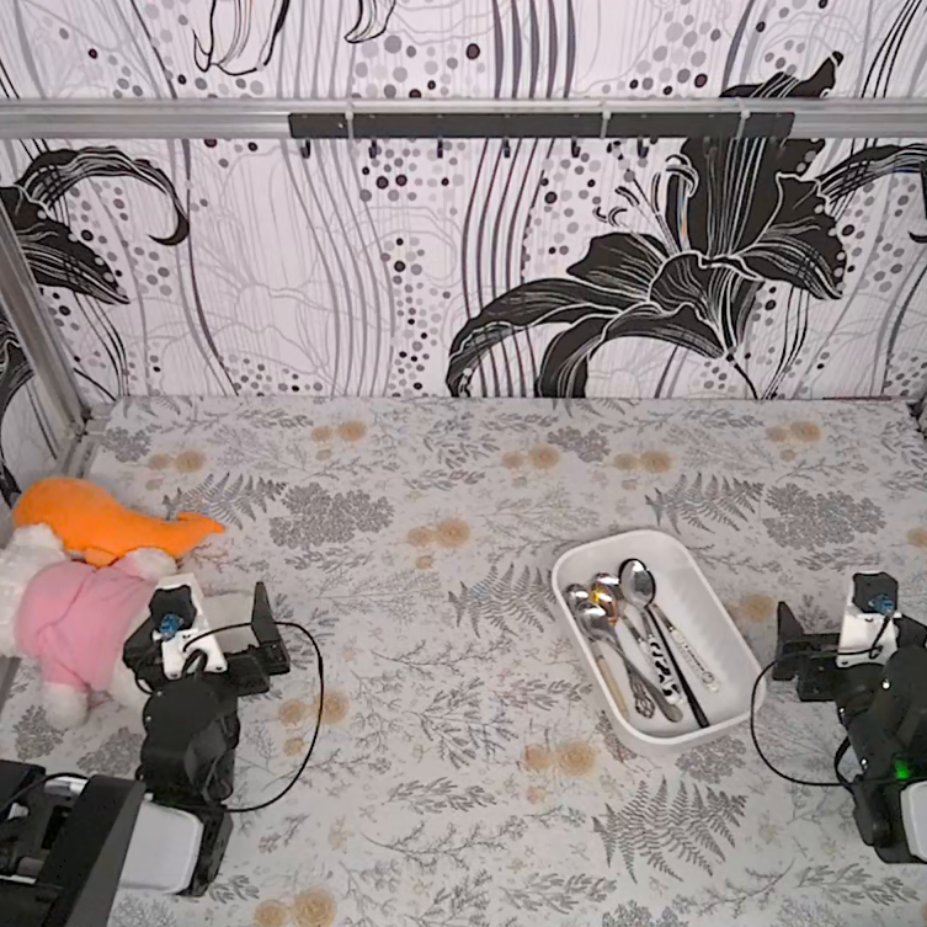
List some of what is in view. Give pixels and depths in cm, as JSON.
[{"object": "silver spoon spotted handle", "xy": [660, 667], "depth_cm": 95.8}]
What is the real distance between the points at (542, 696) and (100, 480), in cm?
64.5
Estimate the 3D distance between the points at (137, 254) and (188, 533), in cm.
34.3
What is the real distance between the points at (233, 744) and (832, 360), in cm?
92.4
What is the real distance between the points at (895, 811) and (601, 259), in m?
0.691
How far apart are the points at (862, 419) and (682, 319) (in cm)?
29.5
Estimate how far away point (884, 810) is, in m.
0.711
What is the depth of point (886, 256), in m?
1.101
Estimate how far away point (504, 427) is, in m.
1.218
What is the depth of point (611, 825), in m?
0.878
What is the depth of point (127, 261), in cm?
109.4
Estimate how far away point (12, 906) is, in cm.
45.7
